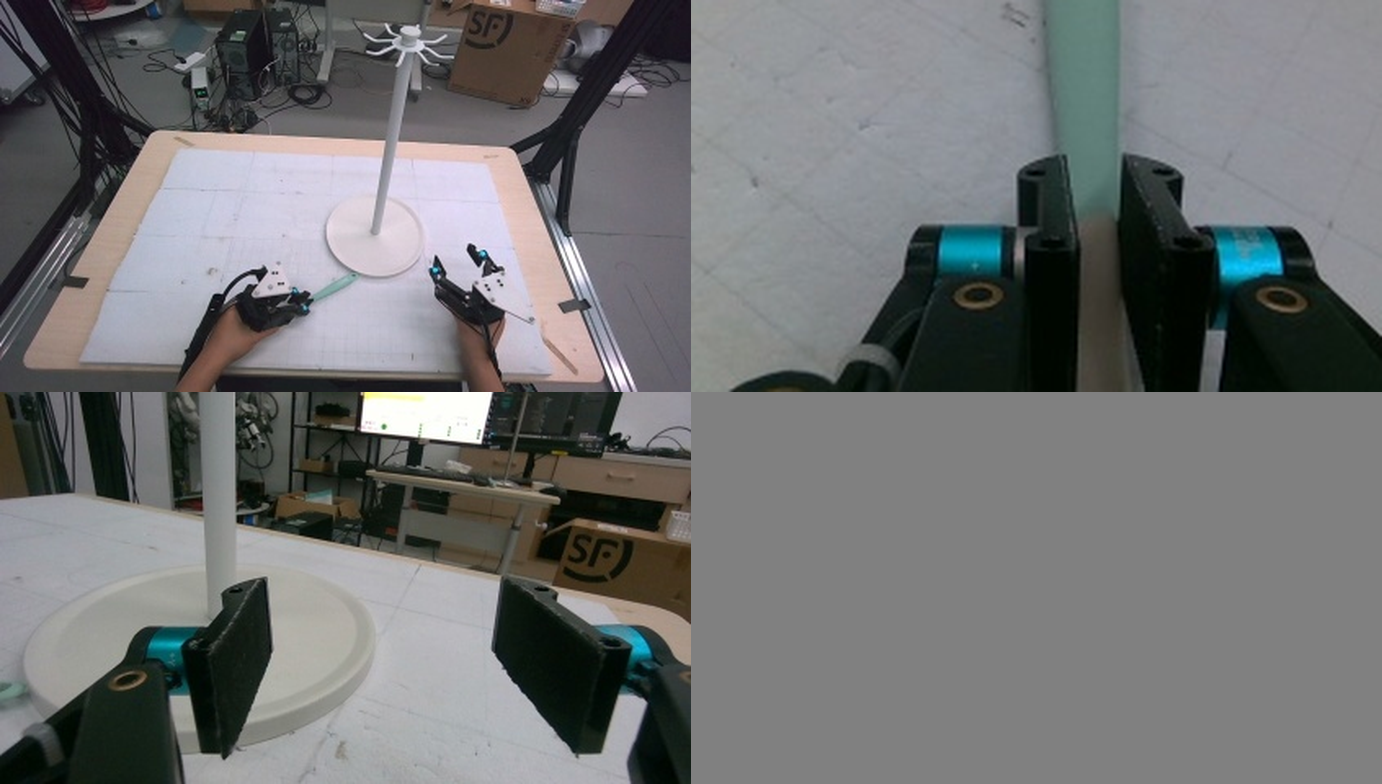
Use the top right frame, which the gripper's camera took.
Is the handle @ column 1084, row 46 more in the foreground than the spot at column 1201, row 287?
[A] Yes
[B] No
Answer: B
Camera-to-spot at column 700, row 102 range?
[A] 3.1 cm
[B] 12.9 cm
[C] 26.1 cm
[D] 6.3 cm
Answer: B
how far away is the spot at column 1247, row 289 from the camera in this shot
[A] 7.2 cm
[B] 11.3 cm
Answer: A
